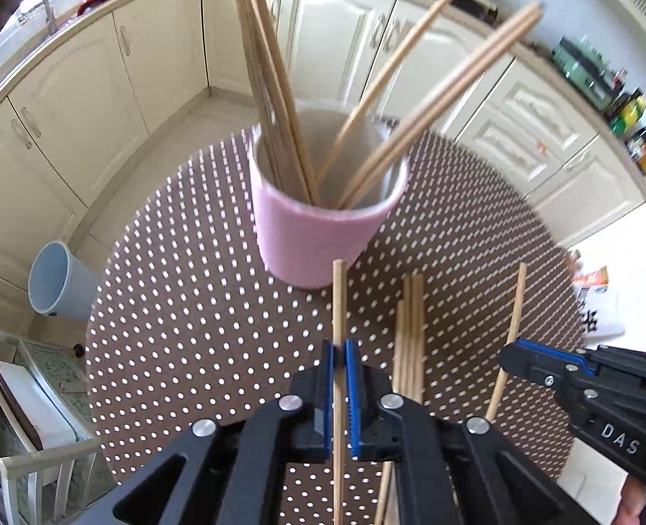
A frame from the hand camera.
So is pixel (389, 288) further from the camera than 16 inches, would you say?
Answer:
no
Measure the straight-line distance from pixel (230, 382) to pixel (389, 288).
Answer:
approximately 5.8 inches
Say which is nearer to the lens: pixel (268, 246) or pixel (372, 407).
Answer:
pixel (372, 407)
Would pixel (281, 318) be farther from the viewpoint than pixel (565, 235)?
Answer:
no
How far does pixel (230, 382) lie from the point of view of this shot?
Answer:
approximately 7.2 inches
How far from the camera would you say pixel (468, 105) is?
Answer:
approximately 30.8 inches
